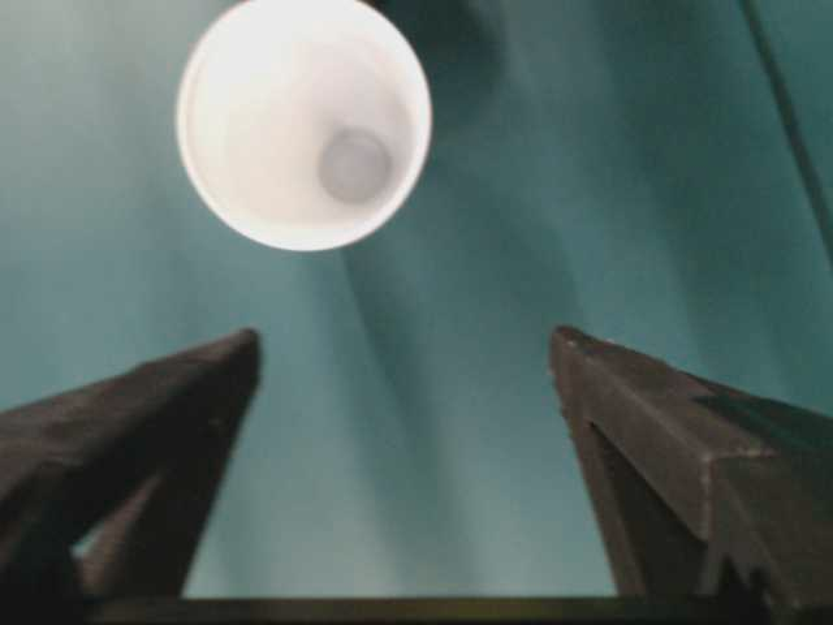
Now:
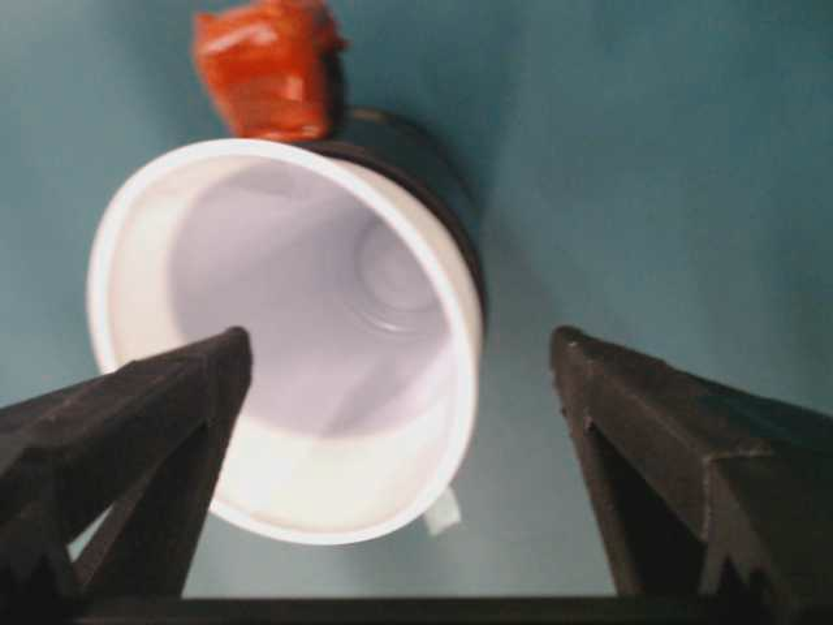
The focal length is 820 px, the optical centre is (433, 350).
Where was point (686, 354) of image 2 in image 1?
[577, 32]
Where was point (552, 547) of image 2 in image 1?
[484, 225]
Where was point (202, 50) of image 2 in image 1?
out of view
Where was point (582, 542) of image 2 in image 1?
[510, 219]
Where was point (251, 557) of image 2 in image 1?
[224, 251]
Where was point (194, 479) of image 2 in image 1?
on the gripper
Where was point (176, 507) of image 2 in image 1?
on the gripper
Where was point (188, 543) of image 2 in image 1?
on the gripper
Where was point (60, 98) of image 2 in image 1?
out of view
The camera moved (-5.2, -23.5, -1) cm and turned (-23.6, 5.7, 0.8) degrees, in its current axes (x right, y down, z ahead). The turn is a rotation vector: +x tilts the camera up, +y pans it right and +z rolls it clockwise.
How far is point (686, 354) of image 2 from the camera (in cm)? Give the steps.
In image 1: (577, 32)
Lens distortion: small
With the camera's turn undone = (577, 32) rotated by (23.6, -5.7, -0.8) degrees = (516, -457)
Shift in y = -457 - 354 = -811 px
Pixels from centre = -457 - 350 = -807 px
Depth = (focal length × move down - pixels from centre × move ahead) / shift = (820 × (-23.5) - (-807) × (-1)) / (-811) = (-19270 - 807) / (-811) = -20077 / (-811) = 24.8 cm
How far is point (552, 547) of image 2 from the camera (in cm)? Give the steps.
In image 1: (484, 225)
Lens distortion: small
With the camera's turn undone = (484, 225) rotated by (23.6, -5.7, -0.8) degrees = (398, -168)
Shift in y = -168 - 547 = -715 px
Pixels from centre = -168 - 350 = -518 px
Depth = (focal length × move down - pixels from centre × move ahead) / shift = (820 × (-23.5) - (-518) × (-1)) / (-715) = (-19270 - 518) / (-715) = -19788 / (-715) = 27.7 cm
